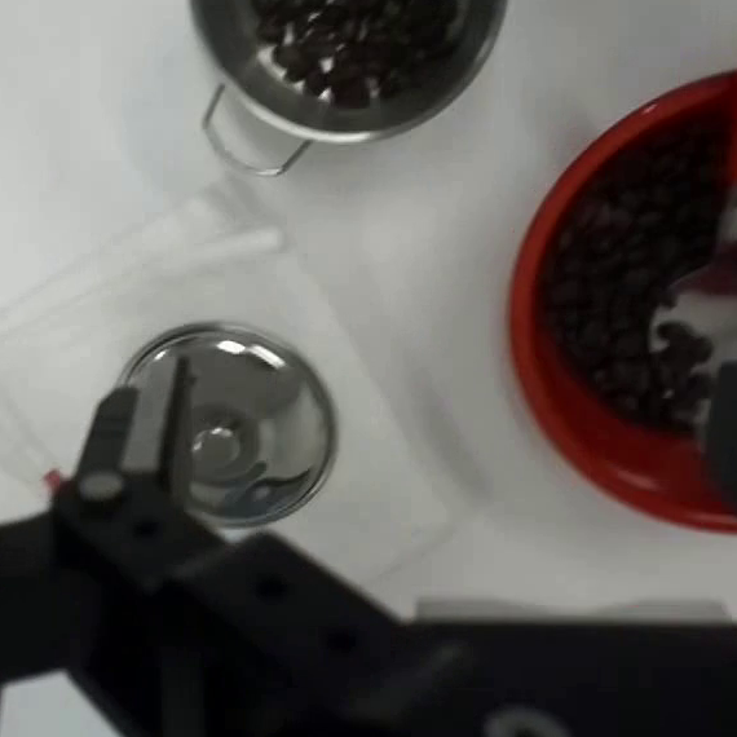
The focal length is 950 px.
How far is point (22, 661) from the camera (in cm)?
11.3
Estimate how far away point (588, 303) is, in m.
0.343
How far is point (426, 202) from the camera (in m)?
0.364
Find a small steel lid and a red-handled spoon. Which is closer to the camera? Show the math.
Small steel lid: at (263, 411), depth ≈ 38.1 cm
Red-handled spoon: at (723, 301), depth ≈ 34.3 cm
Depths: 34.3 < 38.1
Answer: red-handled spoon
